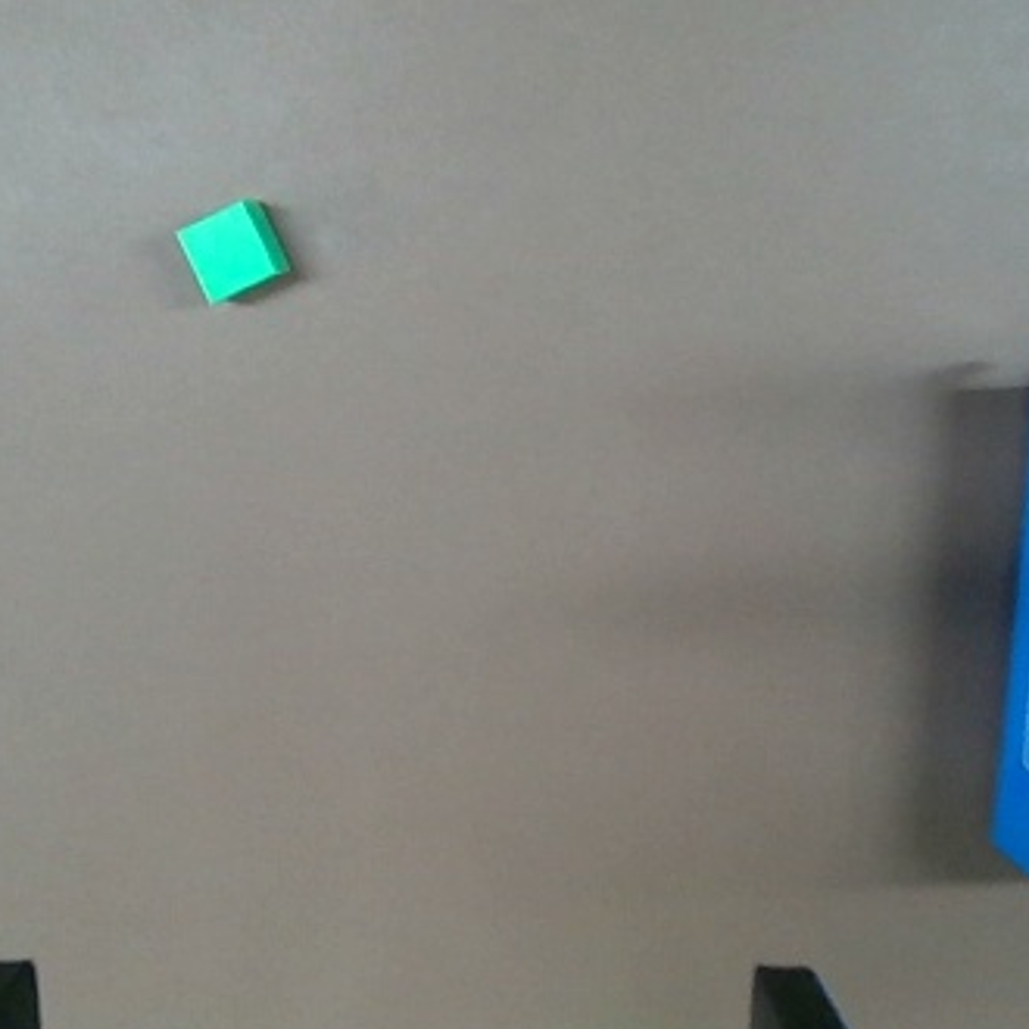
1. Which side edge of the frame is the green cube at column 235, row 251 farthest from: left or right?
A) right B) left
A)
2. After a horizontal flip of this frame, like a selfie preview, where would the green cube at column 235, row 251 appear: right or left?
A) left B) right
B)
